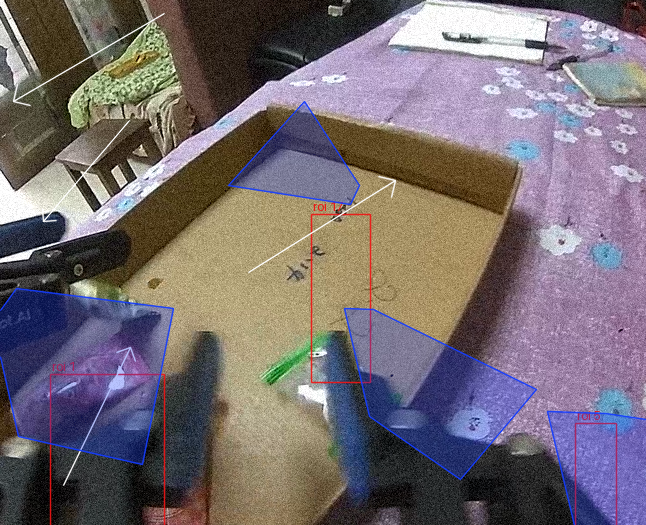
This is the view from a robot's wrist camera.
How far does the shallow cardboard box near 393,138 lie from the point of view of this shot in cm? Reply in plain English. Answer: Its depth is about 24.6 centimeters.
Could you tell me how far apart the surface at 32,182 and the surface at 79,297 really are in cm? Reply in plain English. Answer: Best guess: 286.9 centimeters.
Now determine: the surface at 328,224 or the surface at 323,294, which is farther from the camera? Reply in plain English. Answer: The surface at 328,224, it's more distant.
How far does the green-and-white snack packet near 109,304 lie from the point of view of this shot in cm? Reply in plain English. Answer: Estimated at 20.5 centimeters.
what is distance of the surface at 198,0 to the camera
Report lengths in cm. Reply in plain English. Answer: About 101.2 centimeters from the camera.
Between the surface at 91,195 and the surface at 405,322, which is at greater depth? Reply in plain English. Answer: The farther one is the surface at 91,195.
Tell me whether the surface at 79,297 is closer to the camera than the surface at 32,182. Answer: Yes
